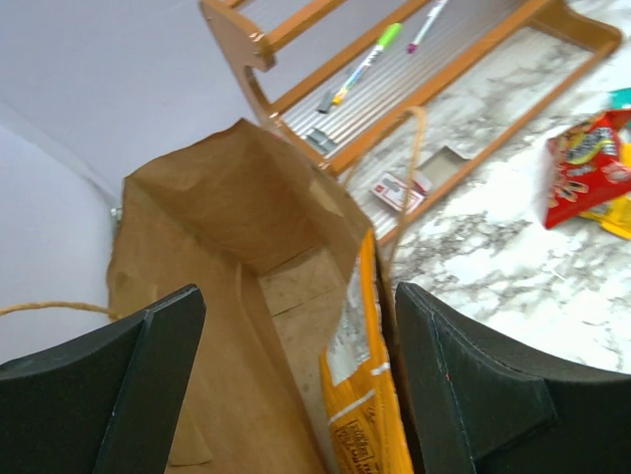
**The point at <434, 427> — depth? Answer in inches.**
4.0

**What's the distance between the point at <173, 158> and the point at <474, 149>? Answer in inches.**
16.8

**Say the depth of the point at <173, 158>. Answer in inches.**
13.2

